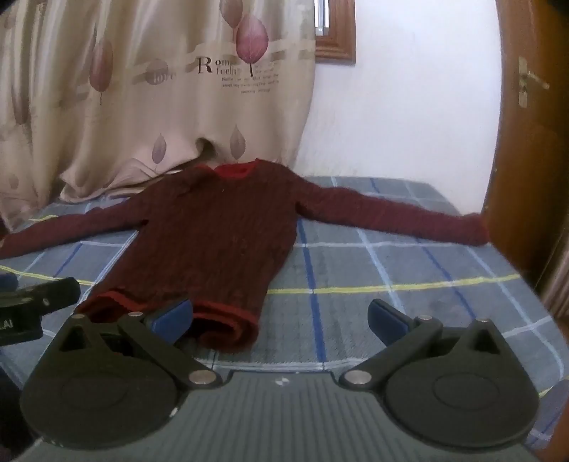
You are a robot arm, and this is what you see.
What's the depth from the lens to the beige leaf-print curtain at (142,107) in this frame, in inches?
24.2 inches, roughly.
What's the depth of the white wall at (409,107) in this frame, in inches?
22.9 inches, roughly.
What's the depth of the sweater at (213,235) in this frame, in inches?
13.8 inches, roughly.
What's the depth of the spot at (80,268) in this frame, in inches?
13.6 inches, roughly.
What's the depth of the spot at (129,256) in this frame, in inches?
11.6 inches, roughly.
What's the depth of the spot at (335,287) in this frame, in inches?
12.8 inches, roughly.
